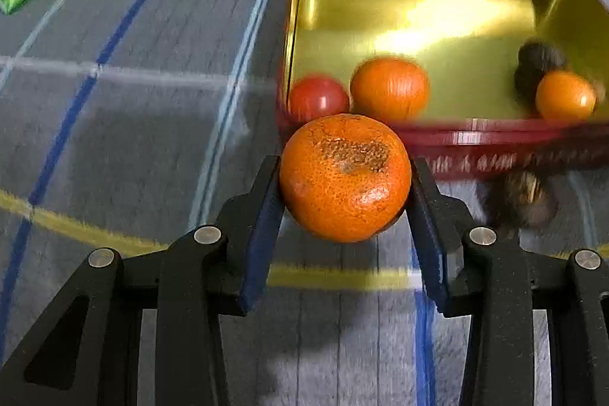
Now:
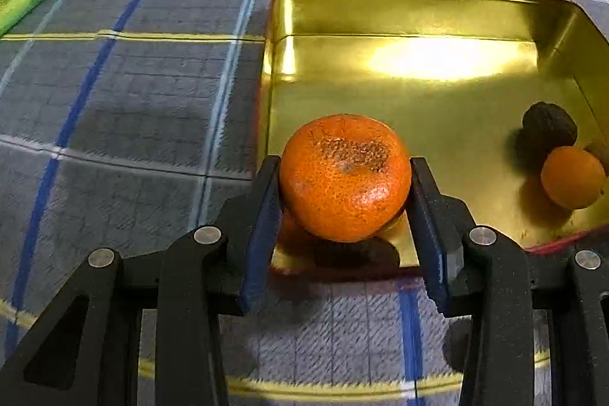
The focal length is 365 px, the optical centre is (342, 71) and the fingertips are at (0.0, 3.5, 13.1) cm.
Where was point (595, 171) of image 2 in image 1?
[584, 94]
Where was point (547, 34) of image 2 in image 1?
out of view
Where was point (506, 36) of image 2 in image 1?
out of view
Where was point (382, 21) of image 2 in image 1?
out of view
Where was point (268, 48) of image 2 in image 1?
out of view
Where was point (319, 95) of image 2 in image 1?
[338, 35]
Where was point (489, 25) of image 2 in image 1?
out of view
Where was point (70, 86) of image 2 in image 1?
[109, 21]
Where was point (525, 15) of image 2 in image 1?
out of view
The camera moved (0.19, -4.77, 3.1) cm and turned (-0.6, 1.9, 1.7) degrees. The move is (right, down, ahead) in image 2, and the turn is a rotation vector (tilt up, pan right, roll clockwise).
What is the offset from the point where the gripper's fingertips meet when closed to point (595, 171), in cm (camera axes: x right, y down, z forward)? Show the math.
Same point in image 1: (584, 94)
Lens distortion: too large to triangulate
Depth by eye ≈ 16.1 cm
Right of the camera ≈ 14.0 cm
Down from the camera ≈ 5.5 cm
Offset = (right, down, depth) - fingertips = (14.0, 5.5, 16.1) - (0.0, 3.5, 13.1) = (14.0, 2.0, 3.0) cm
Would closing now pinch that exact spot? no
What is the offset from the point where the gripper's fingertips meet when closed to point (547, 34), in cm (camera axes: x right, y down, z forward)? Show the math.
Same point in image 1: out of view, so can't triangulate
Depth by eye ≈ 27.2 cm
Right of the camera ≈ 17.3 cm
Down from the camera ≈ -3.2 cm
Offset = (right, down, depth) - fingertips = (17.3, -3.2, 27.2) - (0.0, 3.5, 13.1) = (17.3, -6.7, 14.1) cm
Would closing now pinch that exact spot? no
